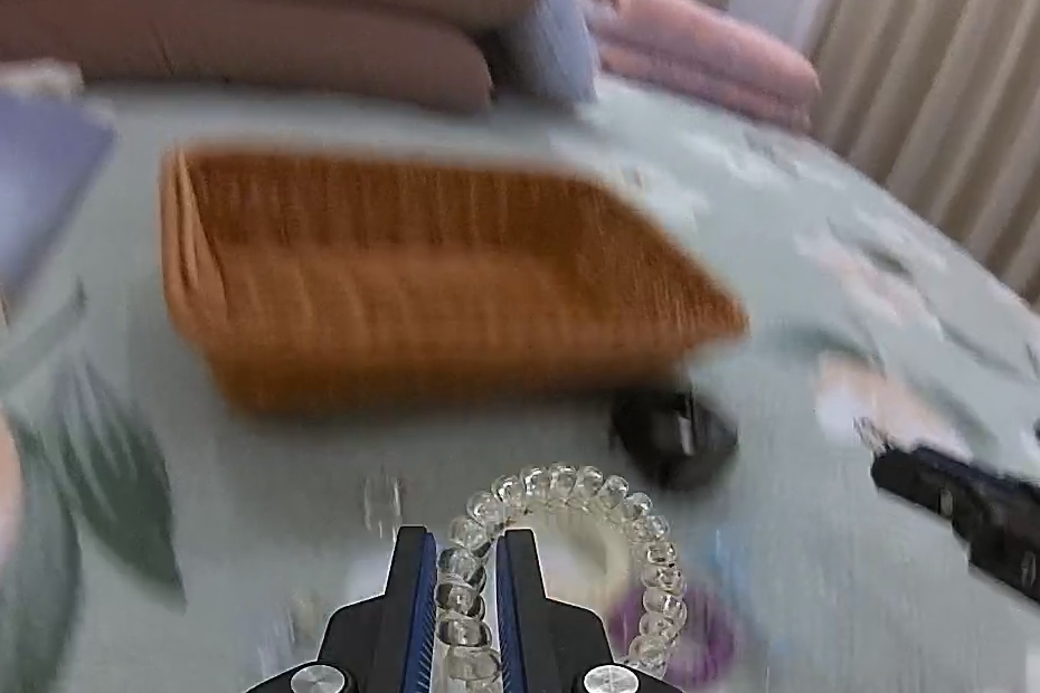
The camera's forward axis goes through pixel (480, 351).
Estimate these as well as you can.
Determine the 3D coordinates of the black watch in the camera frame, defined as x right, y down, z forward, and express them in cm. -> [9.3, 2.8, 30.9]
